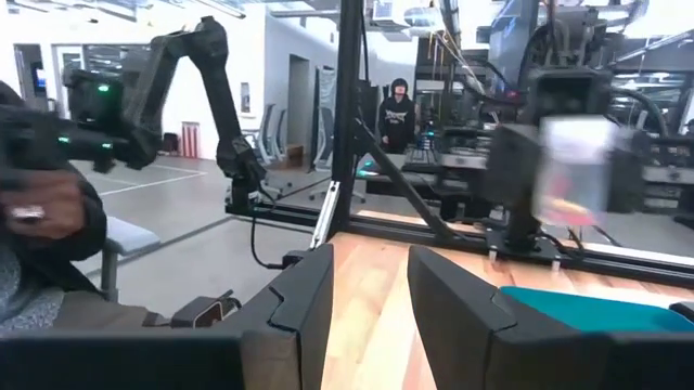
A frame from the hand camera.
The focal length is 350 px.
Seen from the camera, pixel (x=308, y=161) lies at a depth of 5.650 meters.
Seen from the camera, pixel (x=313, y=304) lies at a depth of 0.067 meters.
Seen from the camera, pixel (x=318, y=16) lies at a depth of 5.281 meters.
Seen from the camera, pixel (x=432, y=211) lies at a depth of 0.696 meters.
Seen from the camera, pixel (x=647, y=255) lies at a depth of 0.689 meters.
